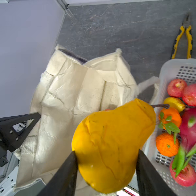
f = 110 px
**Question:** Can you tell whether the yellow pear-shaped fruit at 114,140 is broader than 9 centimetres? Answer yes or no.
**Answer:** No.

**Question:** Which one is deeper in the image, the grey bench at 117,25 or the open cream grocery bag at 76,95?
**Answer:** The grey bench.

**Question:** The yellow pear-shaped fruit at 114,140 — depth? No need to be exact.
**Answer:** Roughly 8 centimetres.

